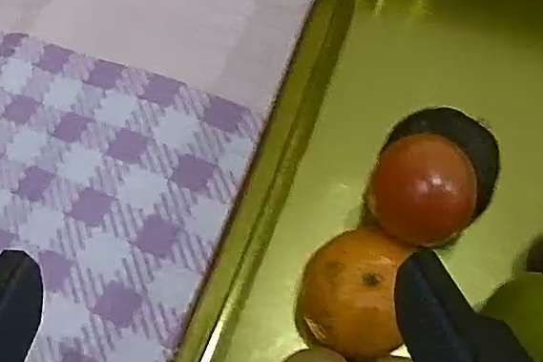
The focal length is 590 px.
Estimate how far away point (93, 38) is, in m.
0.246
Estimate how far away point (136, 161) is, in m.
0.209
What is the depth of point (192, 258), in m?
0.189
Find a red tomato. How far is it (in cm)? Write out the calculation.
Pixel: (420, 200)
Edges: (404, 240), (445, 139)
Size in the image = sqrt((445 - 404)**2 + (240 - 139)**2) = 109 px
True size ~ 2.9 cm
Depth = focal length * true size / size in the image = 590 * 2.9 / 109 = 15.7 cm
